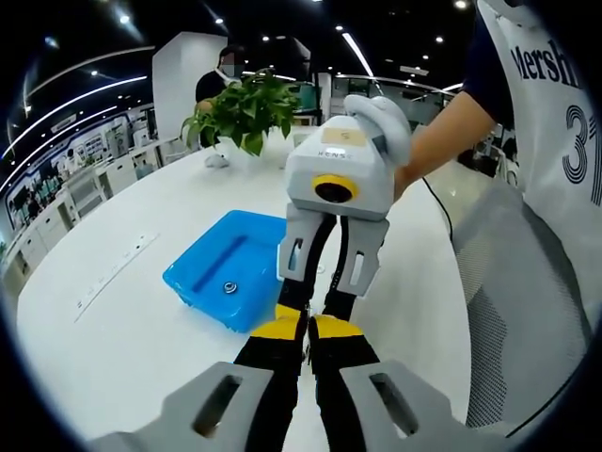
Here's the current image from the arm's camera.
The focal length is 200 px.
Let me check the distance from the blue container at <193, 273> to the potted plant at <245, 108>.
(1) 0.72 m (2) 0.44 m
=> 2
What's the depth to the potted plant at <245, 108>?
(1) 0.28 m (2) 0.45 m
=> 2
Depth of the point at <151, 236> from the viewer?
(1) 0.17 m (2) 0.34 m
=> 2
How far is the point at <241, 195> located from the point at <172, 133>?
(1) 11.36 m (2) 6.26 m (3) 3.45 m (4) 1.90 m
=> 3
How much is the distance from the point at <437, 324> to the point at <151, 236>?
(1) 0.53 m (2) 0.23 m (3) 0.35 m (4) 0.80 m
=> 1
